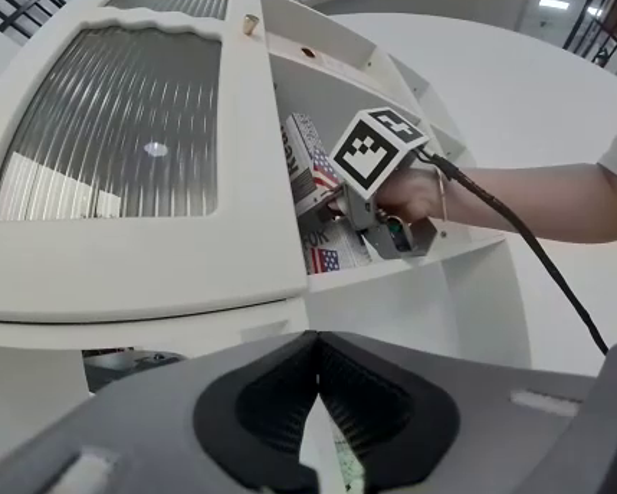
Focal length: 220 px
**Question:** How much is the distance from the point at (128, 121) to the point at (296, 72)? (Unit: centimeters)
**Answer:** 26.0

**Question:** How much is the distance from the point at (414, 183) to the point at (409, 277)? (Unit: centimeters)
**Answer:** 60.4

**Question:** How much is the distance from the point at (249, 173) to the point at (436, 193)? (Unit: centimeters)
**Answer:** 20.2

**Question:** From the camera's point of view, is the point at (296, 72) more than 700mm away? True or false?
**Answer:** False

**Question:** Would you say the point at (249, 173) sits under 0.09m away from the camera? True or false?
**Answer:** False

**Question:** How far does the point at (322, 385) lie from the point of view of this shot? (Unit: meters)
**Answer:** 0.104

